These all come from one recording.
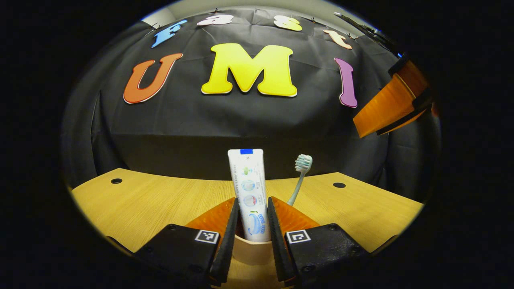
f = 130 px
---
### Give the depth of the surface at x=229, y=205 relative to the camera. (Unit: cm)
about 12.0 centimeters

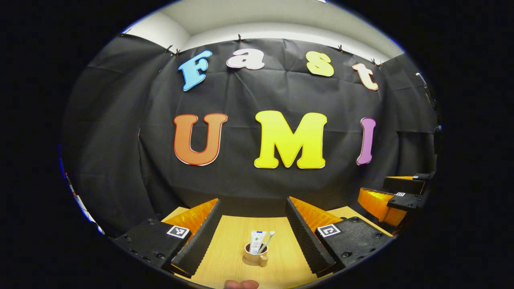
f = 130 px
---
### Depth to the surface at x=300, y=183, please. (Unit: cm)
about 54.0 centimeters

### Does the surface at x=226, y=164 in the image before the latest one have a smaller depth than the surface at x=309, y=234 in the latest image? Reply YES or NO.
NO

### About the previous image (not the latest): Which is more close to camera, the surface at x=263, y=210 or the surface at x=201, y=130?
the surface at x=263, y=210

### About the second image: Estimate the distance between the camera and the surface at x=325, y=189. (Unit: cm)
about 53.5 centimeters

